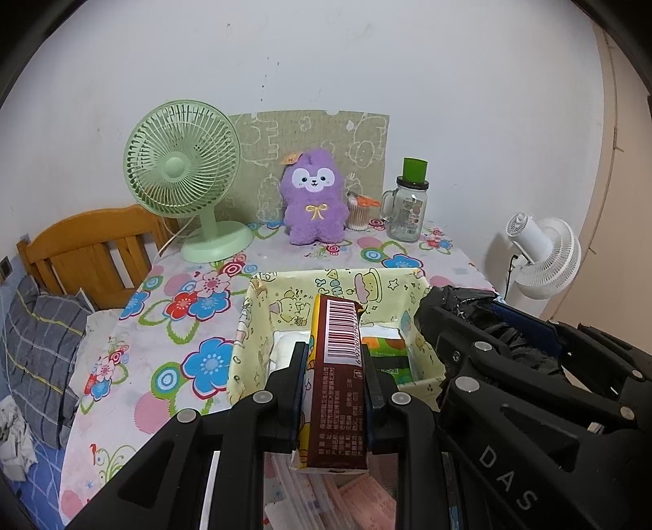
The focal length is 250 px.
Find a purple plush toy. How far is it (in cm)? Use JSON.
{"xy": [315, 198], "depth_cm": 49.3}
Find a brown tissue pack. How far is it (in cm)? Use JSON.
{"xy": [340, 367], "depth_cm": 8.7}
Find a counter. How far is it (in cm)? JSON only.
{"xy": [171, 285], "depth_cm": 40.7}
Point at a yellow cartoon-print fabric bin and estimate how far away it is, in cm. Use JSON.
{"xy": [261, 310], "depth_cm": 26.7}
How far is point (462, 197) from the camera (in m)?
0.643
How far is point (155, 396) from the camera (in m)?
0.234
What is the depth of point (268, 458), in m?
0.197
